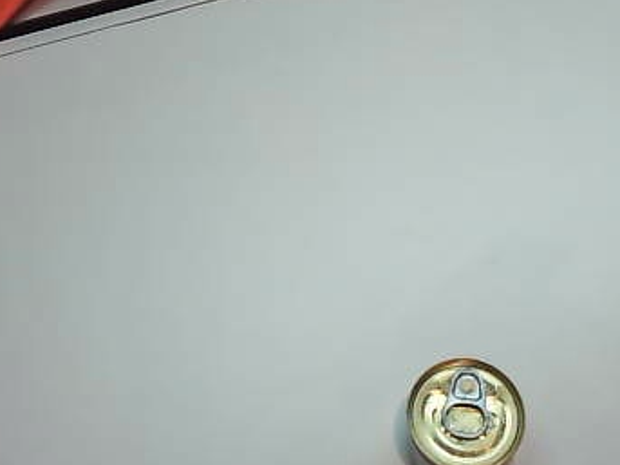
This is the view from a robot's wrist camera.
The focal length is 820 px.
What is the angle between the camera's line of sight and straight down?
33°

